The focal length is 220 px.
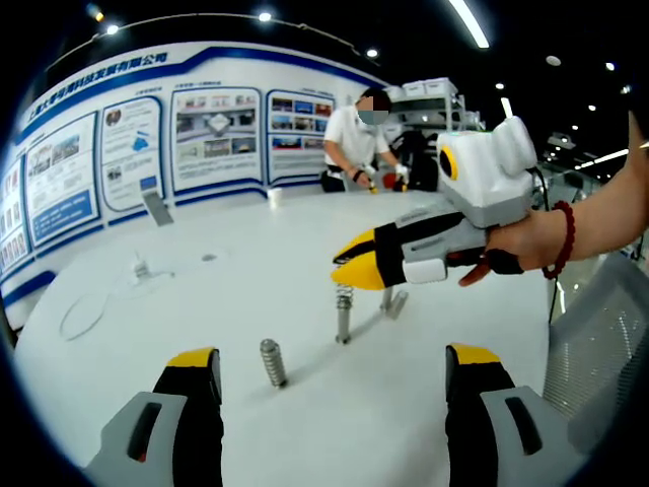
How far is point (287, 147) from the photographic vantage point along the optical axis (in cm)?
223.9

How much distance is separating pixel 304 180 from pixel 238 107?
47.31 inches

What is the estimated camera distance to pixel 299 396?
15.9 cm

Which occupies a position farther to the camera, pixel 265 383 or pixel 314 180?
pixel 314 180

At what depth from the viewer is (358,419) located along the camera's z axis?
0.442 ft

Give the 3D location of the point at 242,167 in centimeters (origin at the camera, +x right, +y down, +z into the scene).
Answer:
(-90.0, -84.0, 200.3)

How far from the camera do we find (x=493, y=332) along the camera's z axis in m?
0.204

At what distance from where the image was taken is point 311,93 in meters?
2.161

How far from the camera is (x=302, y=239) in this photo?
543 millimetres

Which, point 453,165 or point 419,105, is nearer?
point 453,165

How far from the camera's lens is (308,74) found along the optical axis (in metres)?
2.025

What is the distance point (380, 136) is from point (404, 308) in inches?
63.50

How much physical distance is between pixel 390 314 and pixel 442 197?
4.699ft

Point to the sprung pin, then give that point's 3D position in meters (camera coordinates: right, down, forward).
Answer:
[271, 362], at (-0.047, 0.092, 0.152)

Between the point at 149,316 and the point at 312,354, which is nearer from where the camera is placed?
the point at 312,354

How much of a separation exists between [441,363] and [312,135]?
269.9cm

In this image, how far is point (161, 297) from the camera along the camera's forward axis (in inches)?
11.25

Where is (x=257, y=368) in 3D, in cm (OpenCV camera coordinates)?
(-7.3, 12.2, 18.6)
